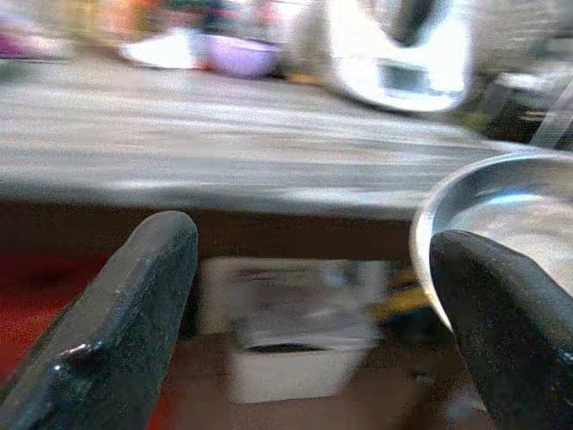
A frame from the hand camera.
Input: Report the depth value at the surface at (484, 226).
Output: It's about 0.222 metres away.
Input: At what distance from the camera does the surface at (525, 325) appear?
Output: Around 0.066 metres.
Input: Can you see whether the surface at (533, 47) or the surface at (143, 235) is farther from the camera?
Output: the surface at (533, 47)
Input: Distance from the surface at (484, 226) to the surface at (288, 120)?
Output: It comes to 0.331 metres.
